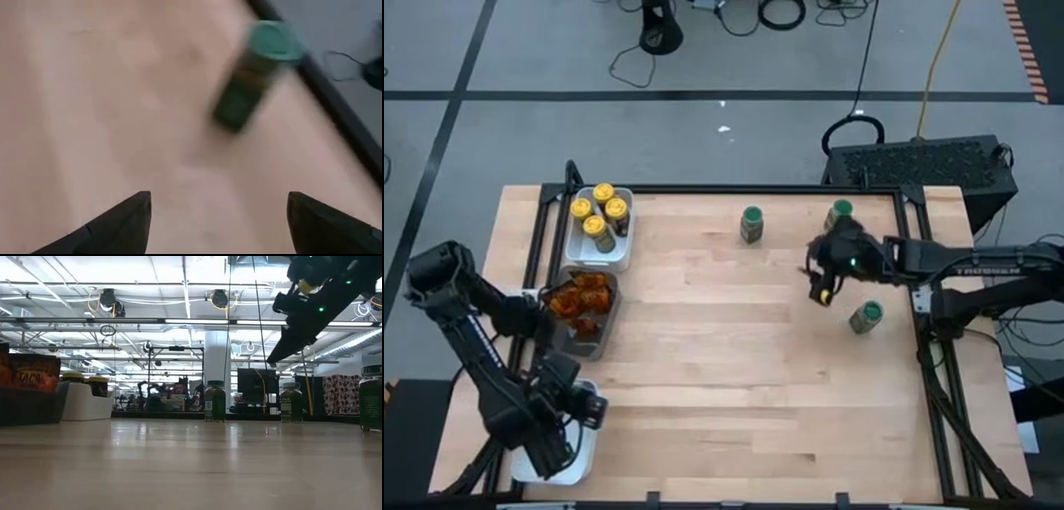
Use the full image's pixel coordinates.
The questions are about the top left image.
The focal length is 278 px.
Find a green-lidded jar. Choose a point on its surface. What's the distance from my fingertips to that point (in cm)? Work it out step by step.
Where the fingertips would meet: pixel (218, 201), depth ≈ 10.9 cm
Green-lidded jar: pixel (253, 76), depth ≈ 22.4 cm
Ahead = object depth - fingertip depth = 22.4 - 10.9 = 11.5 cm
Right of the fingertips ≈ 3.9 cm
Down from the fingertips ≈ -8.2 cm
Total distance = √(ahead² + right² + down²) = √(11.5² + 3.9² + (-8.2)²) = 14.7 cm
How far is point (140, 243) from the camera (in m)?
0.092
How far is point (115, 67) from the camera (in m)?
0.304
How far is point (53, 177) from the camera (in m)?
0.235
